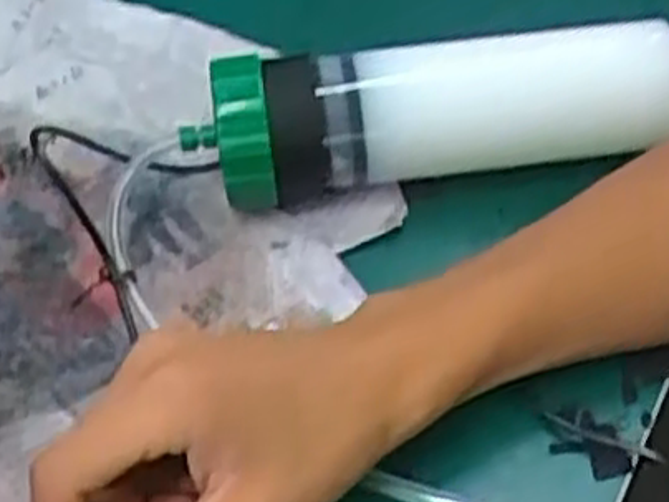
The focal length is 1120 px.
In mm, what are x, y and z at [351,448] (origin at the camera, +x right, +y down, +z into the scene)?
(5, 62, 350)

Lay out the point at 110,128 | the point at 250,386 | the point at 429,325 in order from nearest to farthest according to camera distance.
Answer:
the point at 250,386 → the point at 429,325 → the point at 110,128

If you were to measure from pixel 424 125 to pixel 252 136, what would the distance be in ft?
0.241

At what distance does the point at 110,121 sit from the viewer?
20.27 inches

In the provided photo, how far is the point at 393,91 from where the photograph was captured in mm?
451

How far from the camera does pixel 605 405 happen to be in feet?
1.318

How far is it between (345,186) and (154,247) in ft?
0.268

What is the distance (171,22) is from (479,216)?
18.7cm

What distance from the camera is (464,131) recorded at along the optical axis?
0.462 meters

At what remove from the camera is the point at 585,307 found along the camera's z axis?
387 millimetres

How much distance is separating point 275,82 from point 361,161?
0.046m

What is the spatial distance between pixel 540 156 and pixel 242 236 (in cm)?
12.9

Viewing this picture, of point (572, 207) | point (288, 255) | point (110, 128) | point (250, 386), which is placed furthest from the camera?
point (110, 128)

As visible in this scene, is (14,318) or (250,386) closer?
(250,386)

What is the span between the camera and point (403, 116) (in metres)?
0.453

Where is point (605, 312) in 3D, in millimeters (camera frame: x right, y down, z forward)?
(95, 22, 390)

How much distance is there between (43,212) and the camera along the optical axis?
46.9cm

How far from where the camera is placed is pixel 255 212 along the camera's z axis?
0.458 meters

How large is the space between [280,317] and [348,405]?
0.295 ft

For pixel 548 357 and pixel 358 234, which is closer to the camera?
pixel 548 357

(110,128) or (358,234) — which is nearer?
(358,234)

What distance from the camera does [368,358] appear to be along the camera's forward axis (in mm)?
364

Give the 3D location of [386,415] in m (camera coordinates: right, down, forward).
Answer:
(0.017, 0.053, 0.358)
